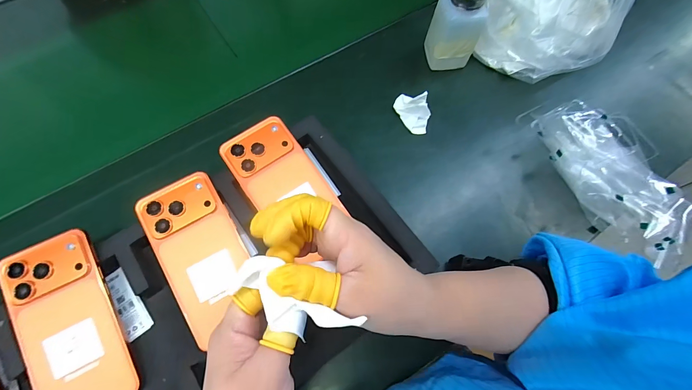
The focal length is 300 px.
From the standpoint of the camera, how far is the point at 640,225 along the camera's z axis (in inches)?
13.36

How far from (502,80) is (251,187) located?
0.369m

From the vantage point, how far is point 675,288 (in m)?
0.164

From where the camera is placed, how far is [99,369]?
10.41 inches

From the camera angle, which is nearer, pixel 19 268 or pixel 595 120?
pixel 19 268

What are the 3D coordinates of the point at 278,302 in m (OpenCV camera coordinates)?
(-0.038, 0.061, 0.169)

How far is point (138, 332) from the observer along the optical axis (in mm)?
287

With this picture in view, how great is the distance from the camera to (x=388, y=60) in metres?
0.417

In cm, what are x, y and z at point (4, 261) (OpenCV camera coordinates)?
(-31.3, 6.0, 27.3)

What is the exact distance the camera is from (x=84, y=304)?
0.276 m

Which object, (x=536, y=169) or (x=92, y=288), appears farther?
(x=536, y=169)

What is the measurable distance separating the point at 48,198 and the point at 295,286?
36.9cm

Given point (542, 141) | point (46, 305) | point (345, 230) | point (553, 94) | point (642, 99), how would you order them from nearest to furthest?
point (345, 230) → point (46, 305) → point (542, 141) → point (553, 94) → point (642, 99)

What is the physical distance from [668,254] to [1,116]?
46.66 inches

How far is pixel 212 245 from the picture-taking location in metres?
0.299

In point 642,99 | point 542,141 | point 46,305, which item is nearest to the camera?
point 46,305

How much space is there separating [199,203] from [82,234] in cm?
11.0

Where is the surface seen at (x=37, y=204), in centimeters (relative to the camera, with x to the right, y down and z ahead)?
(-35.6, 1.0, 34.5)

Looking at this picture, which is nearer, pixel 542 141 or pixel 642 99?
pixel 542 141

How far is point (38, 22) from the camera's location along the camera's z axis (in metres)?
0.570

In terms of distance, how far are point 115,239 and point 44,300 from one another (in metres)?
0.074

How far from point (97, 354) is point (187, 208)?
14.7 cm

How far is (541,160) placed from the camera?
363 mm
